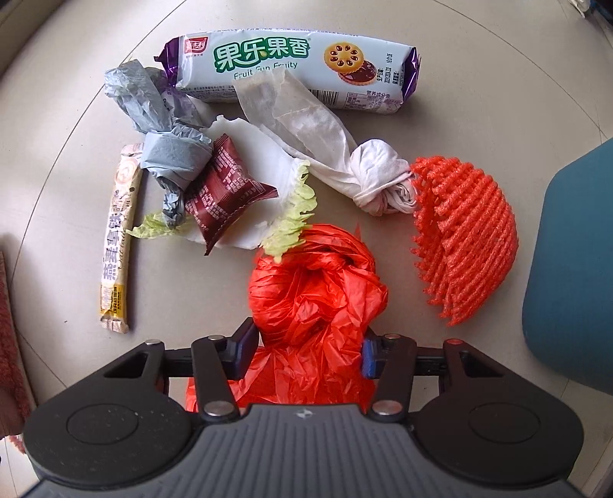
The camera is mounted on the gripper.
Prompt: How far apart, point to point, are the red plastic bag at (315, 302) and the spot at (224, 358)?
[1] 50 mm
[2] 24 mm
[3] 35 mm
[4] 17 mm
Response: [1] 50 mm

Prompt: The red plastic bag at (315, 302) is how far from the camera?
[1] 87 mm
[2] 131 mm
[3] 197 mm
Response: [2] 131 mm

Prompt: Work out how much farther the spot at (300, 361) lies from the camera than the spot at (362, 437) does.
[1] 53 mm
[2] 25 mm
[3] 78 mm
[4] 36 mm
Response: [3] 78 mm

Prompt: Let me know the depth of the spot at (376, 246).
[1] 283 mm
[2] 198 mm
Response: [2] 198 mm

